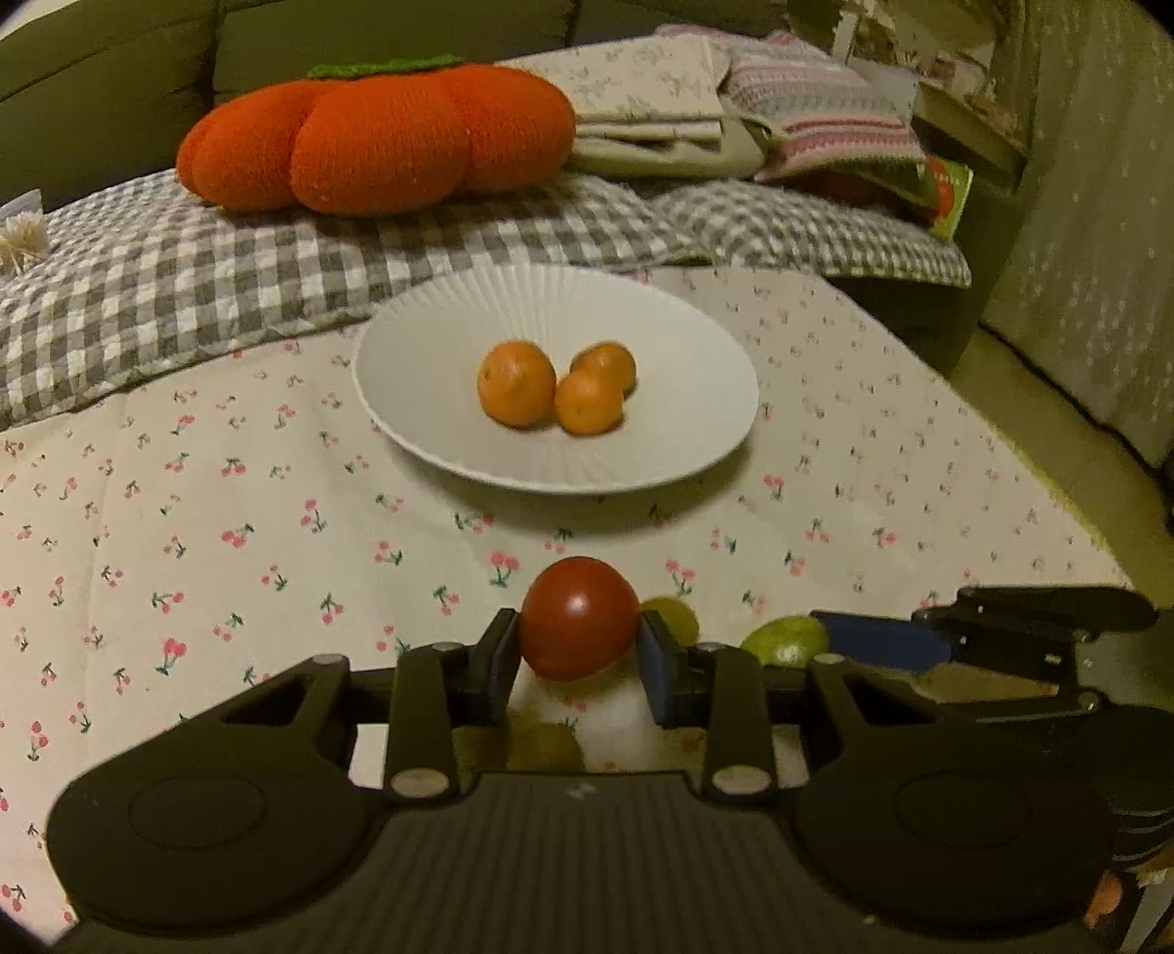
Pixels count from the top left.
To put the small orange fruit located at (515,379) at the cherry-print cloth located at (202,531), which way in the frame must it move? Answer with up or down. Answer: Down
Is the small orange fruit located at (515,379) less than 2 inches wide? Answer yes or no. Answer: Yes
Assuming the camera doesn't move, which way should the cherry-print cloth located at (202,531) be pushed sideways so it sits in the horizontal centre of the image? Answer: Right
